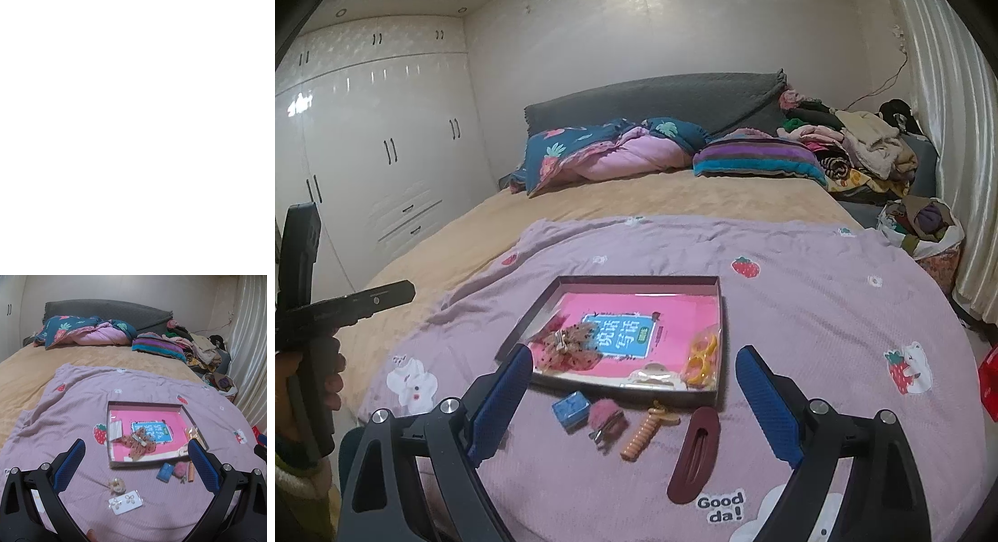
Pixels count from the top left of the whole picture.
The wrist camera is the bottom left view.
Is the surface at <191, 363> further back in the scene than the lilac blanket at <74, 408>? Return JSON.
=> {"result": true}
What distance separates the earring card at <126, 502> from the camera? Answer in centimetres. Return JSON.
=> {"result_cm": 22.1}
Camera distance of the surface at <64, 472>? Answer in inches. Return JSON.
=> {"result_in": 2.7}
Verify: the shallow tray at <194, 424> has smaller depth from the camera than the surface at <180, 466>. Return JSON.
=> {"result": false}
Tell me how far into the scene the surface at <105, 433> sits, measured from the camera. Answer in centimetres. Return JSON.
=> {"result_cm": 36.9}
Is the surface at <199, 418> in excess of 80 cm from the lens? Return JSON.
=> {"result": false}
